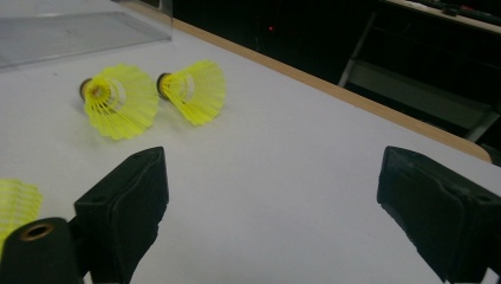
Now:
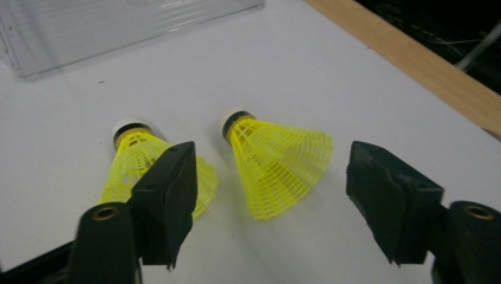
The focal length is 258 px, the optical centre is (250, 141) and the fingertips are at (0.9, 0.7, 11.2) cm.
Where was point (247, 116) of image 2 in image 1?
[170, 75]
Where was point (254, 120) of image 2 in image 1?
[172, 74]
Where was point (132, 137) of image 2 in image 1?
[93, 86]
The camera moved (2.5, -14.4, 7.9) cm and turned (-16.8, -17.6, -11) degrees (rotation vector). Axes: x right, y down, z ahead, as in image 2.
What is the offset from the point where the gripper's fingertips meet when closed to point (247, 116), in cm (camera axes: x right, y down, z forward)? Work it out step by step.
Match in image 1: (170, 75)
Lens distortion: small
Without the rotation = (170, 75) rotated by (16.8, 17.6, 11) degrees = (270, -18)
Parallax in y = -18 − 116 = -134 px
Pixels from centre = -18 − 141 = -159 px
Depth = (focal length × move down − pixels from centre × move ahead) ÷ parallax = (258 × (-14.4) − (-159) × 7.9) ÷ (-134) = (-3715.2 − (-1256.1)) ÷ (-134) = -2459.1 ÷ (-134) = 18.4 cm
Right of the camera = (x − centre x) × depth ÷ focal length = (247 − 250) × 18.4 ÷ 258 = -0.2 cm
Down from the camera = (y − centre y) × depth ÷ focal length = (116 − 141) × 18.4 ÷ 258 = -1.8 cm
From the fingertips = (right, down, depth) − fingertips = (-0.2, -1.8, 18.4) − (0.9, 0.7, 11.2) = (-1.1, -2.5, 7.2) cm
Between the fingers? no
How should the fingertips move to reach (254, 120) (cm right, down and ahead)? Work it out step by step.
Match in image 1: (172, 74)
Lens distortion: small
Without the rotation = (172, 74) rotated by (16.8, 17.6, 11) degrees = (272, -19)
Parallax in y = -19 − 120 = -139 px
Pixels from centre = -19 − 141 = -160 px
Depth = (focal length × move down − pixels from centre × move ahead) ÷ parallax = (258 × (-14.4) − (-160) × 7.9) ÷ (-139) = (-3715.2 − (-1264)) ÷ (-139) = -2451.2 ÷ (-139) = 17.6 cm
Right of the camera = (x − centre x) × depth ÷ focal length = (254 − 250) × 17.6 ÷ 258 = 0.3 cm
Down from the camera = (y − centre y) × depth ÷ focal length = (120 − 141) × 17.6 ÷ 258 = -1.4 cm
From the fingertips = (right, down, depth) − fingertips = (0.3, -1.4, 17.6) − (0.9, 0.7, 11.2) = (-0.6, -2.1, 6.4) cm
Between the fingers? no
